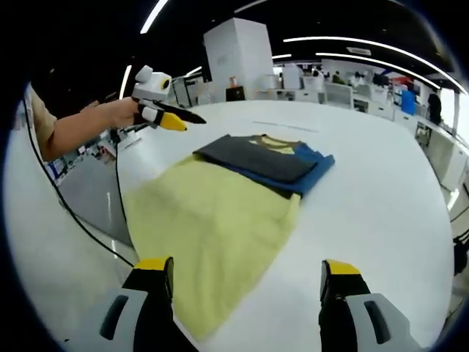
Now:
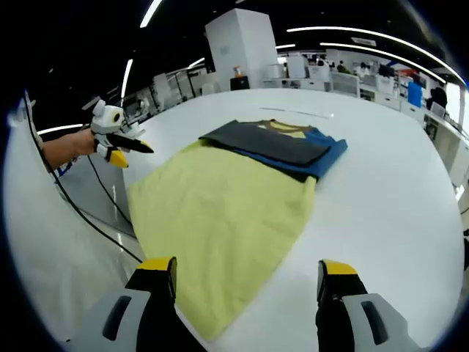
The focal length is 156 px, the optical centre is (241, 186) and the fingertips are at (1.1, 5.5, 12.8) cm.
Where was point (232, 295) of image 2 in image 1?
[220, 300]
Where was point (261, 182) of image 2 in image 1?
[249, 198]
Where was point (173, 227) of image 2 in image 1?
[167, 237]
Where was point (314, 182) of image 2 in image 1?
[298, 199]
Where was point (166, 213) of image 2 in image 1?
[160, 224]
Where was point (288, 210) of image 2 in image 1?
[273, 224]
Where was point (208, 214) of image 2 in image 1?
[199, 227]
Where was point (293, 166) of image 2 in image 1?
[279, 182]
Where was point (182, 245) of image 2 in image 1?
[175, 253]
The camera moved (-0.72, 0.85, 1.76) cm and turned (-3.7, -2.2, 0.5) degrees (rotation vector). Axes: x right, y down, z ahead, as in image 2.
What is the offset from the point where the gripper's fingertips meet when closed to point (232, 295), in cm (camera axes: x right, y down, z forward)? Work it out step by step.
Same point in image 1: (220, 300)
Lens distortion: too large to triangulate
Estimated depth ≈ 12.0 cm
Right of the camera ≈ -0.8 cm
Down from the camera ≈ 10.2 cm
Offset = (right, down, depth) - fingertips = (-0.8, 10.2, 12.0) - (1.1, 5.5, 12.8) = (-1.9, 4.7, -0.8) cm
Between the fingers? no
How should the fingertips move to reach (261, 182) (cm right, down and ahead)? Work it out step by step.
Same point in image 1: (249, 198)
Lens distortion: small
Corrected for the turn = (249, 198) rotated by (3.7, 2.2, -0.5) degrees = (255, 188)
Shift in x = 255 - 261 = -6 px, too small to triangulate
Estimated depth ≈ 23.0 cm
Right of the camera = (x - centre x) * depth / focal length = (261 - 241) * 23.0 / 156 = 2.9 cm
Down from the camera = (y - centre y) * depth / focal length = (182 - 186) * 23.0 / 156 = -0.6 cm
Offset = (right, down, depth) - fingertips = (2.9, -0.6, 23.0) - (1.1, 5.5, 12.8) = (1.8, -6.1, 10.2) cm
Between the fingers? no
